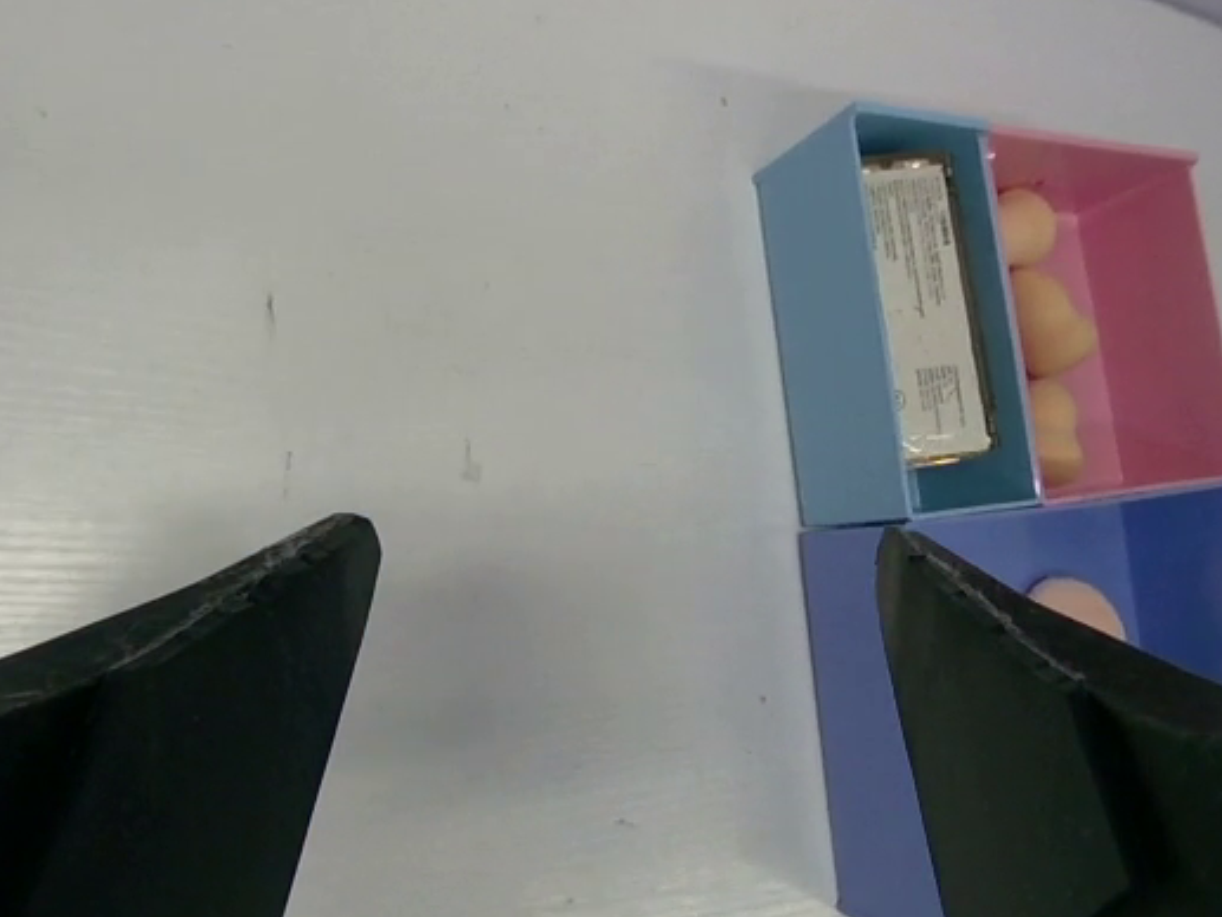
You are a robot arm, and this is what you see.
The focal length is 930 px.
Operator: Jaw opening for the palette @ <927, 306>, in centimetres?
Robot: 3.5 centimetres
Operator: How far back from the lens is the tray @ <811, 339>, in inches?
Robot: 15.7 inches
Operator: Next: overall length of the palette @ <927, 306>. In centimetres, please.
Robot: 12.9 centimetres
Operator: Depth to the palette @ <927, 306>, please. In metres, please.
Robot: 0.381 metres
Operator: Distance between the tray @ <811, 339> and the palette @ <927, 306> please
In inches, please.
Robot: 1.9 inches
